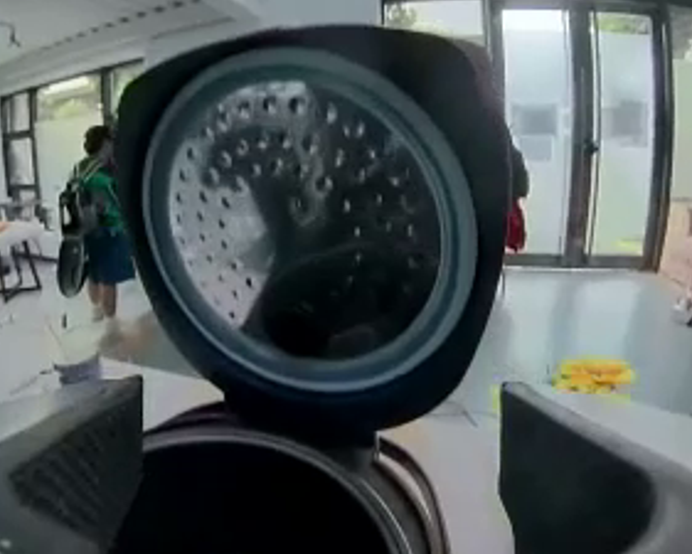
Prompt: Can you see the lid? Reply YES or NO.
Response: YES

